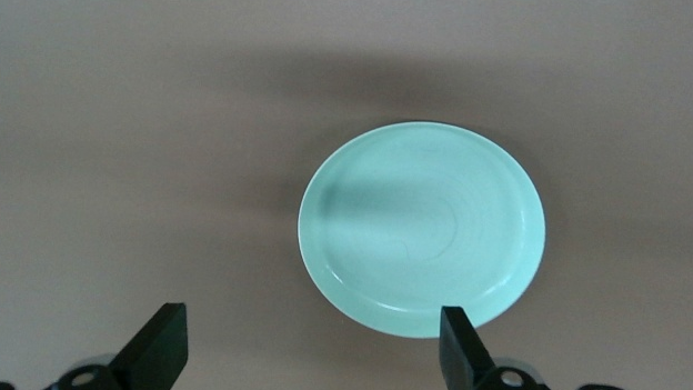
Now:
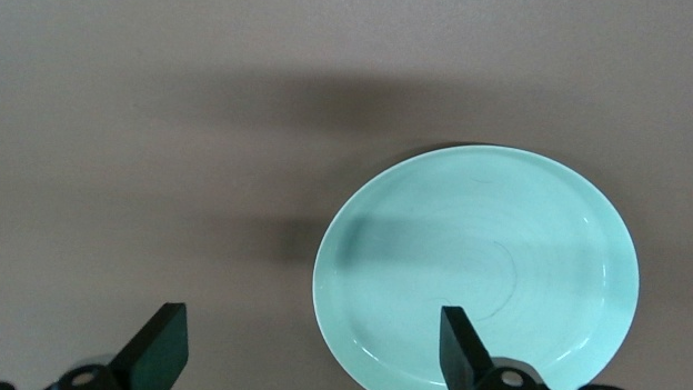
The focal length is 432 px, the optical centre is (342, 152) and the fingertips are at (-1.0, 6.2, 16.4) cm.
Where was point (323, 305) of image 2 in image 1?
[307, 245]
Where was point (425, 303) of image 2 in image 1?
[387, 245]
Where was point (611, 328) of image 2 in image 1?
[526, 265]
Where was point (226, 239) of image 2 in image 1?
[230, 190]
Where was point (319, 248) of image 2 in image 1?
[302, 199]
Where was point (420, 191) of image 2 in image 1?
[381, 157]
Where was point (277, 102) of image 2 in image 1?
[270, 80]
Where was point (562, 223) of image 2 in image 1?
[491, 184]
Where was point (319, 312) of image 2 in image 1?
[303, 251]
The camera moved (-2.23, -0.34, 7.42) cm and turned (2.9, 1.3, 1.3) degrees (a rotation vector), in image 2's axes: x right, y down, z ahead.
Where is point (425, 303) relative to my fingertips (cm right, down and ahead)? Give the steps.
In image 1: (387, 245)
Lens distortion: small
Corrected for the turn = (387, 245) rotated by (-2.9, -1.3, -1.3) degrees = (380, 267)
Shift in x = 380 − 425 = -45 px
Pixels from centre = 380 − 342 = 38 px
Depth = (focal length × move right − pixels from centre × move ahead) / shift = (432 × (-2.23) − 38 × 7.42) / (-45) = (-963.36 − 281.96) / (-45) = -1245.32 / (-45) = 27.7 cm
Right of the camera = (x − centre x) × depth / focal length = (425 − 342) × 27.7 / 432 = 5.3 cm
Down from the camera = (y − centre y) × depth / focal length = (303 − 152) × 27.7 / 432 = 9.7 cm
Offset = (right, down, depth) − fingertips = (5.3, 9.7, 27.7) − (-1.0, 6.2, 16.4) = (6.3, 3.5, 11.3) cm
Would the fingertips close on that exact spot? no
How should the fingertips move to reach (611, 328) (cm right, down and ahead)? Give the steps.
In image 1: (526, 265)
Lens distortion: small
Corrected for the turn = (526, 265) rotated by (-2.9, -1.3, -1.3) degrees = (520, 283)
Shift in x = 520 − 611 = -91 px
Pixels from centre = 520 − 342 = 178 px
Depth = (focal length × move right − pixels from centre × move ahead) / shift = (432 × (-2.23) − 178 × 7.42) / (-91) = (-963.36 − 1320.76) / (-91) = -2284.12 / (-91) = 25.1 cm
Right of the camera ≈ 15.8 cm
Down from the camera ≈ 10.3 cm
Offset = (right, down, depth) − fingertips = (15.8, 10.3, 25.1) − (-1.0, 6.2, 16.4) = (16.8, 4.1, 8.7) cm
Would the fingertips close on that exact spot? no
